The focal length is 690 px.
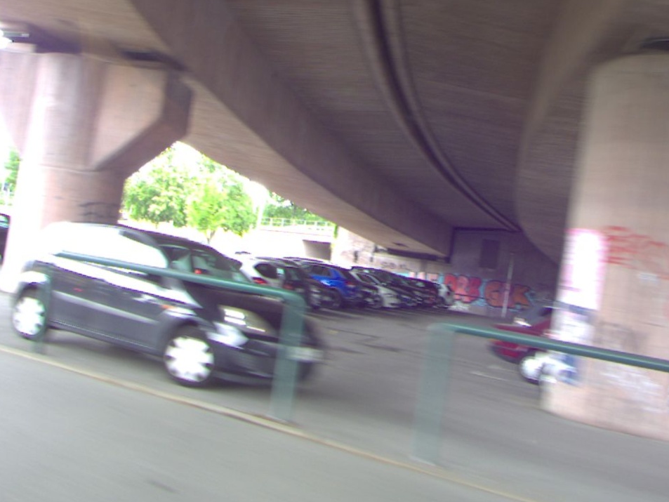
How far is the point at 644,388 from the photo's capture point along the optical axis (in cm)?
838

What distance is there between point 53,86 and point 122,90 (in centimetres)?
128

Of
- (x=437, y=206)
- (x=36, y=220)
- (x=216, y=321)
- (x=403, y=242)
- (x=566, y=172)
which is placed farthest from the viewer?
(x=403, y=242)

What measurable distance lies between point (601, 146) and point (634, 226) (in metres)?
1.19

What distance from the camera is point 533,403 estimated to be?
394 inches

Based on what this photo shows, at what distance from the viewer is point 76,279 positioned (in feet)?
25.4

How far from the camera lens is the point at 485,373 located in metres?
13.6

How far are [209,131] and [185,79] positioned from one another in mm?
5074

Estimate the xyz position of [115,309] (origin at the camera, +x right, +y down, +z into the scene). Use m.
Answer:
(-2.28, 0.59, 7.28)

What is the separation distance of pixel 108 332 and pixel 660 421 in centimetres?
655

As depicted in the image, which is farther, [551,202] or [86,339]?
[551,202]

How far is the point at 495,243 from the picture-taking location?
45608 mm

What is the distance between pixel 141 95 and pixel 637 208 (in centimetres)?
907

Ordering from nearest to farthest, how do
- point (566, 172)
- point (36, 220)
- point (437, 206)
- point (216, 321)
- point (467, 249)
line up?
point (216, 321), point (36, 220), point (566, 172), point (437, 206), point (467, 249)

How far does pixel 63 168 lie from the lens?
1314 centimetres

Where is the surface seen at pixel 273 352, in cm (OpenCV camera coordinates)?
(-57, 92, 656)

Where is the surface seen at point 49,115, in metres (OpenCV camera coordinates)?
(-5.35, -2.46, 13.20)

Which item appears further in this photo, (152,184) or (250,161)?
(152,184)

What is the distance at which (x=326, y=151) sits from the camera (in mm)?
25842

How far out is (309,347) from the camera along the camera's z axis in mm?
6993

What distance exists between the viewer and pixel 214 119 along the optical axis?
60.2 feet

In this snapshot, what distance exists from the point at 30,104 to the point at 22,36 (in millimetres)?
1388

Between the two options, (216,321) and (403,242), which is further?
(403,242)
